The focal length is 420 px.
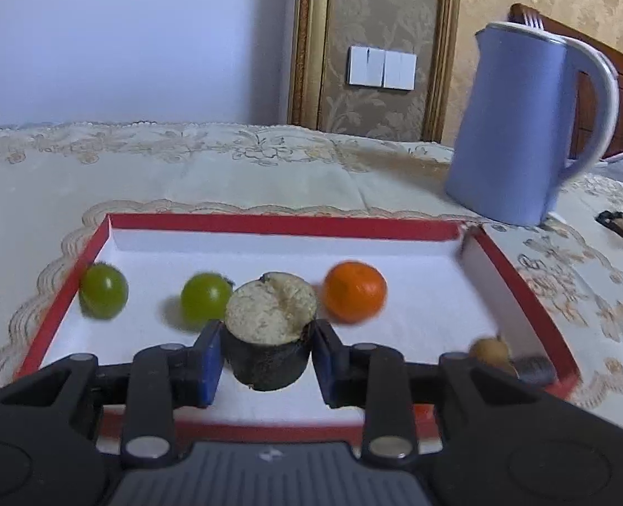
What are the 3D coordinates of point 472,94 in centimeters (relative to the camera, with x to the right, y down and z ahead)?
(20.2, -19.1, 45.7)

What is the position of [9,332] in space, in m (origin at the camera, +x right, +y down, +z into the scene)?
(-0.202, 0.058, 0.222)

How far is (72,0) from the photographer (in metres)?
0.681

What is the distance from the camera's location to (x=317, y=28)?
796mm

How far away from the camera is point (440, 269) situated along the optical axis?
34.8 centimetres

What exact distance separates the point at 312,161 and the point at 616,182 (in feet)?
2.251

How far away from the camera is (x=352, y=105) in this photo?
92.4 centimetres

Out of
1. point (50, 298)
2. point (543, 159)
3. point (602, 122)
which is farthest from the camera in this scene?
point (543, 159)

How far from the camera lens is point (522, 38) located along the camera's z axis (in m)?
0.370

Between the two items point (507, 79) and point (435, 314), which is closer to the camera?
point (435, 314)

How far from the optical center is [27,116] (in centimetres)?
78.1

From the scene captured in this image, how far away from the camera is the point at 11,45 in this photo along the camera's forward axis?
2.233 ft

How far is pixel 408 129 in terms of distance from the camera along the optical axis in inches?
39.25

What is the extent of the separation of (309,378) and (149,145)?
44.4cm

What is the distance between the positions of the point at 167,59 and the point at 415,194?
26.49 inches

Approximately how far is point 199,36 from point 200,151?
0.473m

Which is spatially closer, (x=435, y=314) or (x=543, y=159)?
(x=435, y=314)

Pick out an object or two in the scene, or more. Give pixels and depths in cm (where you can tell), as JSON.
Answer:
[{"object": "blue kettle", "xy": [520, 121], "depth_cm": 40.7}, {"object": "small brown fruit", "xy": [489, 350]}, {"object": "red tray", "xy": [282, 225], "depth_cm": 33.3}]
